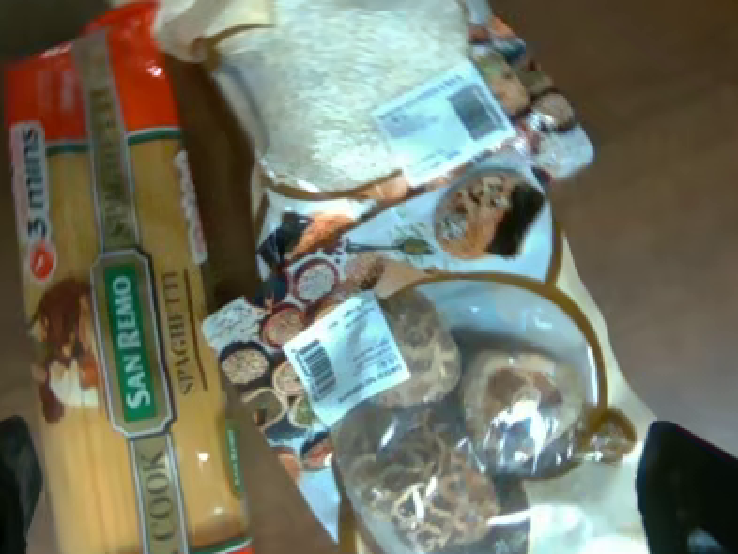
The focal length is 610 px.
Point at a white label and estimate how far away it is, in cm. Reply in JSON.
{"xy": [342, 353], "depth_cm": 25.1}
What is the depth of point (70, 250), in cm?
26.4
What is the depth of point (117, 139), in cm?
27.4
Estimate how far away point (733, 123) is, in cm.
26.3
